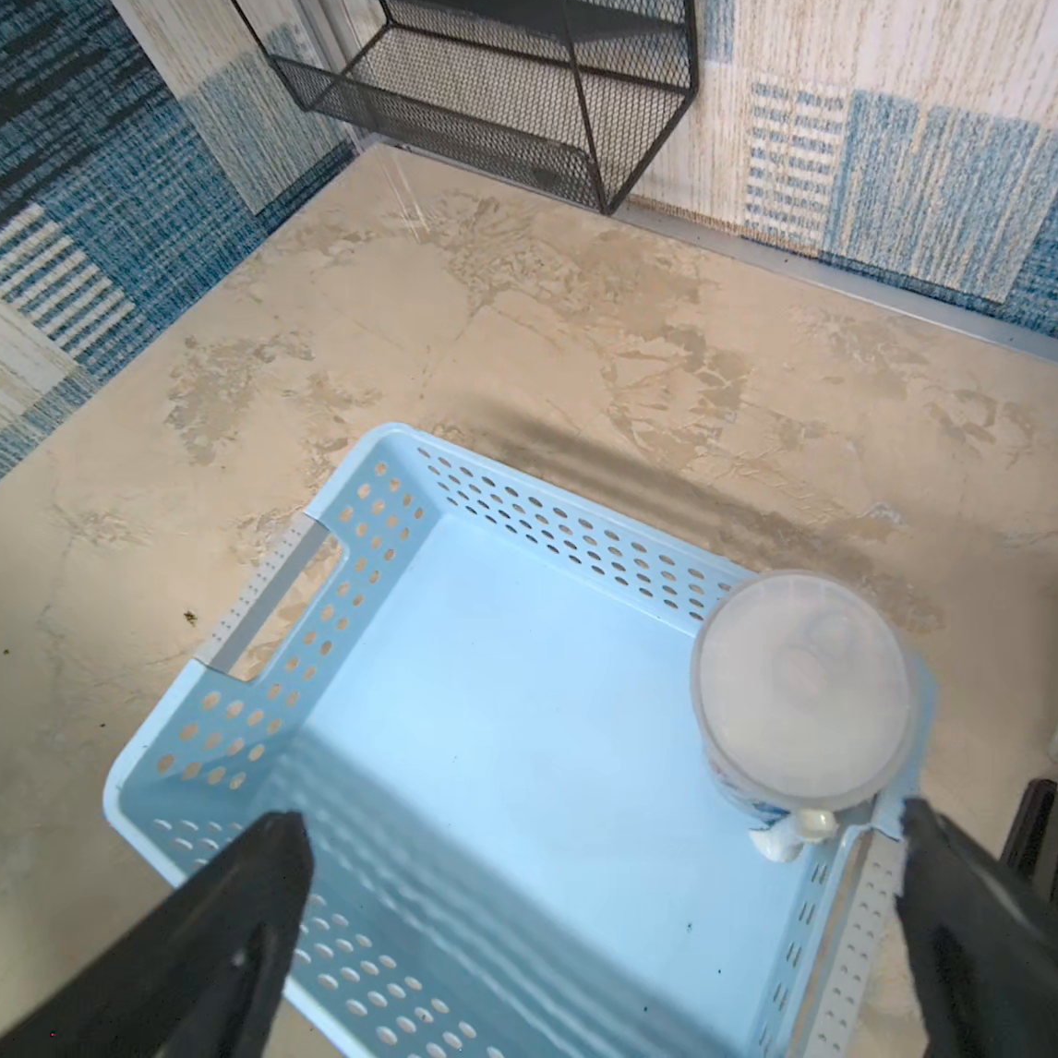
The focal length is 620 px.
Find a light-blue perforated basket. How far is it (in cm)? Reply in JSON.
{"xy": [552, 906], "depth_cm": 29.7}
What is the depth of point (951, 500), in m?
0.36
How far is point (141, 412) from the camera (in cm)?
51.0
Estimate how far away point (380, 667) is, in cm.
36.7
